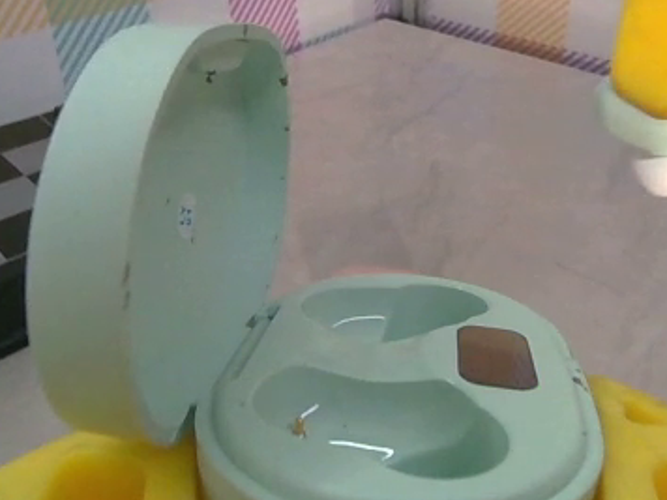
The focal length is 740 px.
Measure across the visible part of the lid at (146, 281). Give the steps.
Actual size: about 3.4 cm
Edge pixels: (123, 436), (186, 27)
Size in pixels = sqrt((186 - 123)^2 + (436 - 27)^2) = 414 px
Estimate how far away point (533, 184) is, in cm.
51.7
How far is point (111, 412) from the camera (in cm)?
5.8
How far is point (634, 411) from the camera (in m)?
0.078
